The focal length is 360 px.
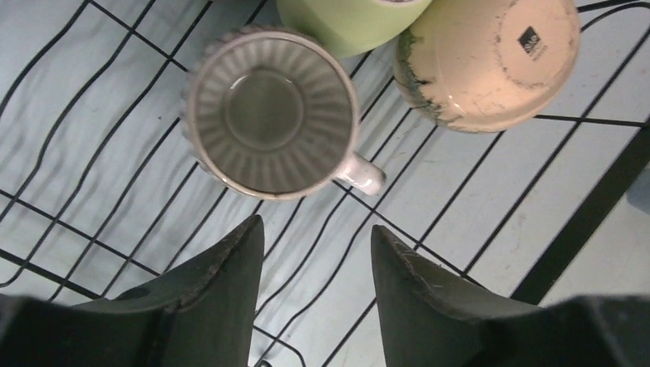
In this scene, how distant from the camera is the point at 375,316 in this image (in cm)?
33.9

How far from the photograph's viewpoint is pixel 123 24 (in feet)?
0.781

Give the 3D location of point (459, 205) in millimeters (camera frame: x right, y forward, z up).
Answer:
(126, 336, -21)

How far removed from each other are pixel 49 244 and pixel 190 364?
0.260 meters

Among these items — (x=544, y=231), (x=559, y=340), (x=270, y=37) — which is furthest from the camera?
(x=544, y=231)

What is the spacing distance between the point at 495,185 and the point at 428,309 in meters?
0.306

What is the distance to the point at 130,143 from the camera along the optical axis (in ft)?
0.842

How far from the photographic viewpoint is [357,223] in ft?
1.031

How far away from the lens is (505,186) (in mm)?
345

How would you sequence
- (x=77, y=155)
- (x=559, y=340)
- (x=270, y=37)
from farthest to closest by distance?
1. (x=77, y=155)
2. (x=270, y=37)
3. (x=559, y=340)

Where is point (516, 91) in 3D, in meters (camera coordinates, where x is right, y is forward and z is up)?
(0.105, 0.197, 0.050)

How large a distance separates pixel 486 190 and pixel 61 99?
35.5cm

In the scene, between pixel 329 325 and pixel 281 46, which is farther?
pixel 329 325

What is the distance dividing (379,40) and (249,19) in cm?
10.6

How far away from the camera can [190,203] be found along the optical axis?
27.6 centimetres

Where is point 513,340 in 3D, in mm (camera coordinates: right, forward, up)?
(25, 46, -21)

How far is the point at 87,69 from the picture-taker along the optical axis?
0.792ft

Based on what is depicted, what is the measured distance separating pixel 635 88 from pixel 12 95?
1.750 feet

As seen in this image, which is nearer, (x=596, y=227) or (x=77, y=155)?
(x=596, y=227)

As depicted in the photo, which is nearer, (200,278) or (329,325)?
(200,278)

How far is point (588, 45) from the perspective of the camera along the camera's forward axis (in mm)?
336

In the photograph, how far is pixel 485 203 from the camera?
0.343m

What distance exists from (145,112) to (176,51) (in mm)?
49
